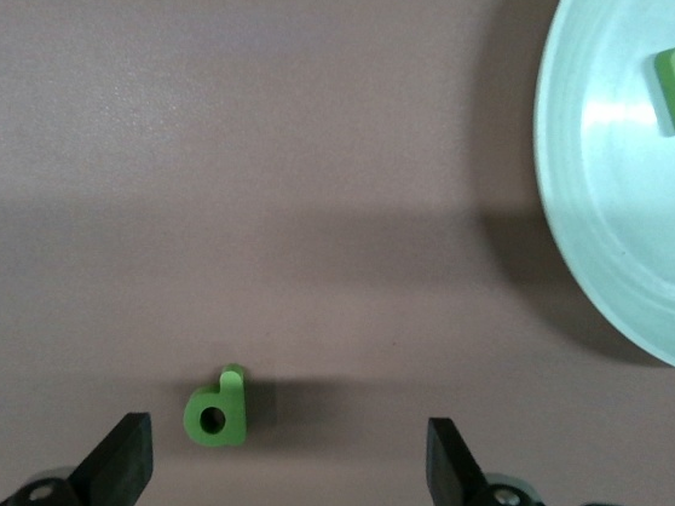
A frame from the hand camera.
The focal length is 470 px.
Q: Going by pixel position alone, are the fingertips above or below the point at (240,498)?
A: Above.
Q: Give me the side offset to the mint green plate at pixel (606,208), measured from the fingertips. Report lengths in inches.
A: Right 4.7 inches.
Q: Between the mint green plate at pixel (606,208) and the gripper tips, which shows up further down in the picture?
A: The gripper tips.
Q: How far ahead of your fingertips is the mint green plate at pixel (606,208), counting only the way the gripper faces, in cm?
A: 1.9 centimetres.
